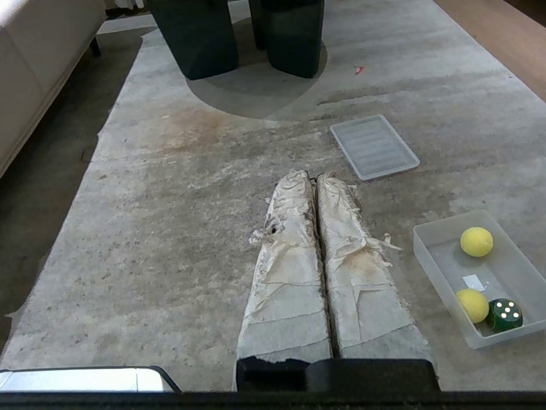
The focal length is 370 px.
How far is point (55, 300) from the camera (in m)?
0.875
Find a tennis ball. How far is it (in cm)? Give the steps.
Pixel: (475, 241)
Edges: (476, 226), (476, 257)
Span in pixels = 257 - 226 = 31 px
Physical span: about 6.6 cm
Distance = focal length * physical span / span in pixels = 370 * 6.6 / 31 = 78.8 cm
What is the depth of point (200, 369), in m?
0.724
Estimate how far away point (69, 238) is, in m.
1.006
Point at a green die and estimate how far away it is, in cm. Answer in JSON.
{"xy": [503, 319], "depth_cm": 66.9}
